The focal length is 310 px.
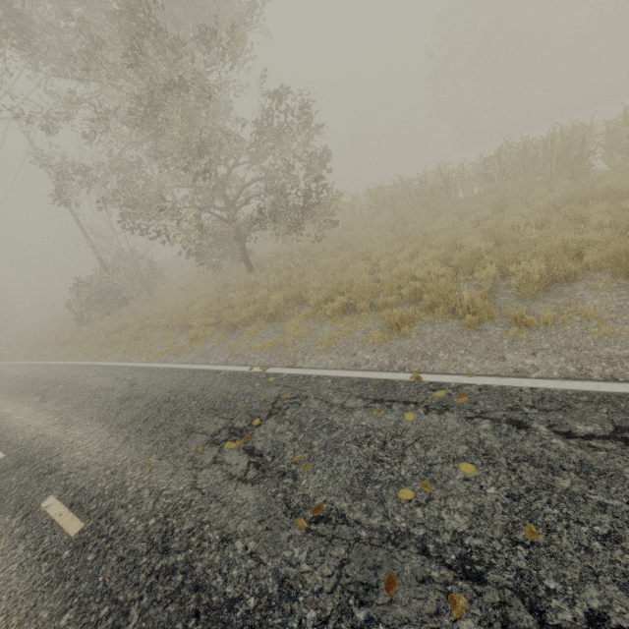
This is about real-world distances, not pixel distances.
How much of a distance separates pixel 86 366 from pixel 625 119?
21163 millimetres

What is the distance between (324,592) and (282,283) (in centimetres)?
1022

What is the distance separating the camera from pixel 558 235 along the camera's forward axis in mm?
6578

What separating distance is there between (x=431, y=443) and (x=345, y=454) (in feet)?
3.34

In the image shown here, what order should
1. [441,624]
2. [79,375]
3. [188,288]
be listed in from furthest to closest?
[188,288], [79,375], [441,624]

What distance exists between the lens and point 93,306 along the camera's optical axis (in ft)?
65.7

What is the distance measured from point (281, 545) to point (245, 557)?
1.28ft

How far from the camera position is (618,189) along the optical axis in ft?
26.0

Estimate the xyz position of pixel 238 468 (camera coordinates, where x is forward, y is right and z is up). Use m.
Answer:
(4.25, -1.03, -2.08)

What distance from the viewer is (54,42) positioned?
8.37 meters

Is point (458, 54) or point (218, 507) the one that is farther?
point (458, 54)

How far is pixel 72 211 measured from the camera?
19156 millimetres

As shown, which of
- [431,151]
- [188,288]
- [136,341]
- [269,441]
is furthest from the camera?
[431,151]

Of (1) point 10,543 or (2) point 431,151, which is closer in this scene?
(1) point 10,543

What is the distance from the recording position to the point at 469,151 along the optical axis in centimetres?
3247

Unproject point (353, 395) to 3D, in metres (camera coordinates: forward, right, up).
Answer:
(4.81, 0.59, -1.24)

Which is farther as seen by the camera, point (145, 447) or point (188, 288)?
point (188, 288)

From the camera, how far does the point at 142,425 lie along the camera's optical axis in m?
6.25

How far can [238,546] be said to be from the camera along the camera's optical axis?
3.25 m

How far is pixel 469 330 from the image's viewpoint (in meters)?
5.51

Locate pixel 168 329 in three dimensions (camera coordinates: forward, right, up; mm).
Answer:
(12844, -5960, -622)
